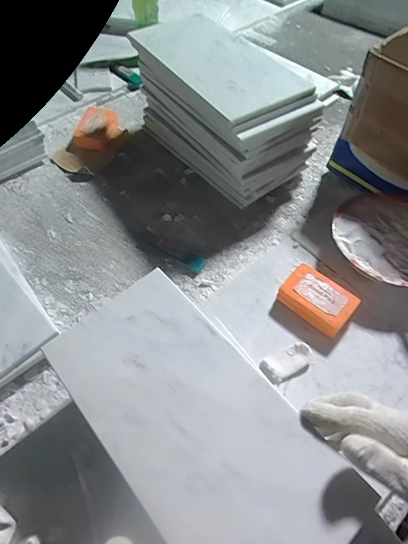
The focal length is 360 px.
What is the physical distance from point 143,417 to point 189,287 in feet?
0.77

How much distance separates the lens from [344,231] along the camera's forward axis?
1.647 feet

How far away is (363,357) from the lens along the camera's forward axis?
1.501 ft

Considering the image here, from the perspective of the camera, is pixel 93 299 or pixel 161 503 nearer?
pixel 161 503

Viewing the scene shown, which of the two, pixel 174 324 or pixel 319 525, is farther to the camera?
pixel 174 324

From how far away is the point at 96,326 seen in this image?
38.0 cm

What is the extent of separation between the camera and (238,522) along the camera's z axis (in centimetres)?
28.5

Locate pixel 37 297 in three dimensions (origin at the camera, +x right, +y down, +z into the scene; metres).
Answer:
(-0.245, 0.037, 0.525)

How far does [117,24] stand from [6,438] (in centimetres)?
108.7

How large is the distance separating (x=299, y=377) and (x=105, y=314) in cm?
24.5

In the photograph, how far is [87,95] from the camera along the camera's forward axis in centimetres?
81.1

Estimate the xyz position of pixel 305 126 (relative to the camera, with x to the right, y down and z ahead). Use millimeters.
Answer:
(155, -222, 543)

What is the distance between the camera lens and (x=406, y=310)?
489 mm

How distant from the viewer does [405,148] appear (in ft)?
1.68

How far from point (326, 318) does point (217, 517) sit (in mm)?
263

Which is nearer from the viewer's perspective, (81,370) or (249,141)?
(81,370)

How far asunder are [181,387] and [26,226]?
0.43 metres

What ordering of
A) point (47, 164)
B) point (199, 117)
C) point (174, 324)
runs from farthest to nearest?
point (47, 164) > point (199, 117) > point (174, 324)

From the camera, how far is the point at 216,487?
29.9cm

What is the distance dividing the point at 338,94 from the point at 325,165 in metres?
0.28

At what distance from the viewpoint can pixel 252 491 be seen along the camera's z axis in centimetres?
29.6

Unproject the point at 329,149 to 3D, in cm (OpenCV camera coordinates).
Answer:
(24.8, -24.3, 70.4)

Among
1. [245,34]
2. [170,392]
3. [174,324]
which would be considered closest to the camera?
[170,392]
